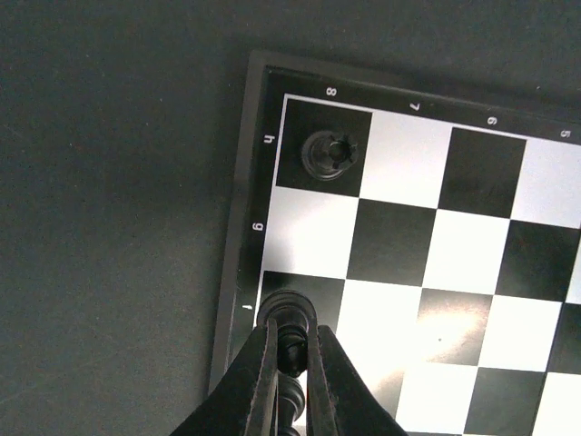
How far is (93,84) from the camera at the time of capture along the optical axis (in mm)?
132

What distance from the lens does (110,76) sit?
0.13 meters

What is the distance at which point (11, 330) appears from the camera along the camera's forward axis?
0.468 ft

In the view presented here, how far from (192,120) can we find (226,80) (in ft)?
0.07

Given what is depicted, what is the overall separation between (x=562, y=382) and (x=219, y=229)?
0.16m

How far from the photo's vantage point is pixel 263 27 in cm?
13.5

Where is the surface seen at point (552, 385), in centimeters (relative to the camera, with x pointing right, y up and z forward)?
(11.3, -7.2, 15.3)

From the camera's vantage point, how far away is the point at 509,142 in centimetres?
13.6

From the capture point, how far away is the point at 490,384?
0.15m

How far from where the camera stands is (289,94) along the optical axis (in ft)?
0.41

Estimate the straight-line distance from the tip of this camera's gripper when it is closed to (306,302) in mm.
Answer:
18

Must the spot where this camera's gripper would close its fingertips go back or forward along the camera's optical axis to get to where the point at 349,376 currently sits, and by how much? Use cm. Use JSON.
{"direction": "back", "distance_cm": 3.2}

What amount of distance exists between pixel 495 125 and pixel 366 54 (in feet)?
0.19

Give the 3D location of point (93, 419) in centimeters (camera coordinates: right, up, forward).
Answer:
(-8.5, -8.5, 15.1)

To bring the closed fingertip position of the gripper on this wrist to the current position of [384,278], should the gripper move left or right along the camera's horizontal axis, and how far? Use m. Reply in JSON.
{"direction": "right", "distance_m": 0.035}

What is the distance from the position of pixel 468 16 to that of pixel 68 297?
7.79 inches

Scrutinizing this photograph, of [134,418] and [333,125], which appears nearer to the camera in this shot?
[333,125]

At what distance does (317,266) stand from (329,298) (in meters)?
0.01

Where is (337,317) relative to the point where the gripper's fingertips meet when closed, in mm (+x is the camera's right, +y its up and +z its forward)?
(17, -5, 43)

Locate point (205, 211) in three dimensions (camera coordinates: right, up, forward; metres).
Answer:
(-0.034, 0.004, 0.143)

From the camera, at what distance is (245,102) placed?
12.5cm

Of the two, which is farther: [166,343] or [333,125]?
[166,343]

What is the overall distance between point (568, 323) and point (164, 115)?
187 millimetres

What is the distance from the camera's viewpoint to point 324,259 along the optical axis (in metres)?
0.14
